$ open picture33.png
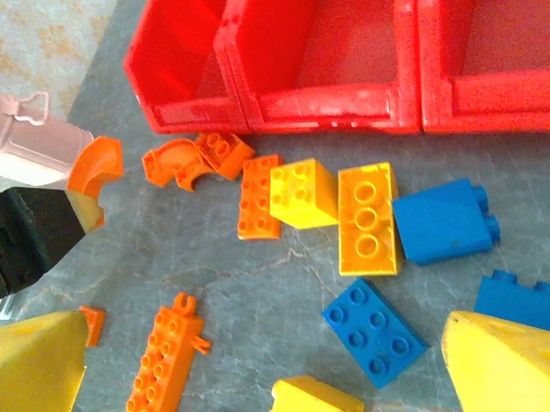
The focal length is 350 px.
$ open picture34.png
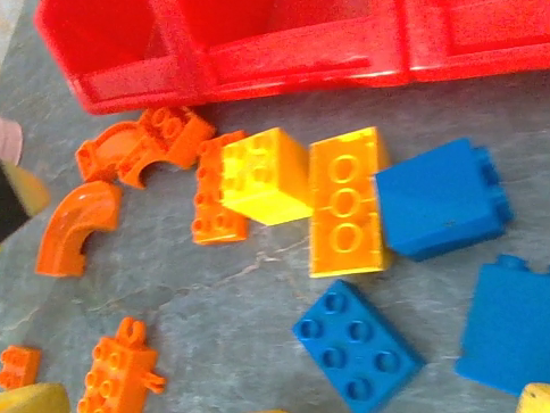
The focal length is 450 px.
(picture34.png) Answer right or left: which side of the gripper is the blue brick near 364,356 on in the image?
right
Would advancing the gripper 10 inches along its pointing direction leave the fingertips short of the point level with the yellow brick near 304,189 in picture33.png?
no
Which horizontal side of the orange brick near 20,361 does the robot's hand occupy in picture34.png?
right
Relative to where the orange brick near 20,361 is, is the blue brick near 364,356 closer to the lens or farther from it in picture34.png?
closer
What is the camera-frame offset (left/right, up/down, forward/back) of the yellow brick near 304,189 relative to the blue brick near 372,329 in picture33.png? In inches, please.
1 inch to the left, 3 inches up, 1 inch forward
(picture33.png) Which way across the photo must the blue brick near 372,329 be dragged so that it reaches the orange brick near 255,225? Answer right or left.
left
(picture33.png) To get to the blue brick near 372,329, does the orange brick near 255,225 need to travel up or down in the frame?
down
